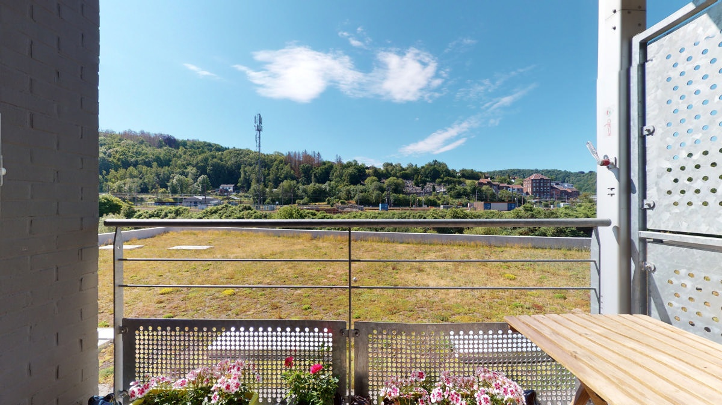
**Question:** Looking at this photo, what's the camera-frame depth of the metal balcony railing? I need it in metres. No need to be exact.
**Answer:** About 2.0 m

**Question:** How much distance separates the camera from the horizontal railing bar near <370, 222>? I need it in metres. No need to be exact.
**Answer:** About 2.0 m

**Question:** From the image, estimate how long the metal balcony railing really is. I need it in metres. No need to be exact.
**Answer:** About 2.6 m

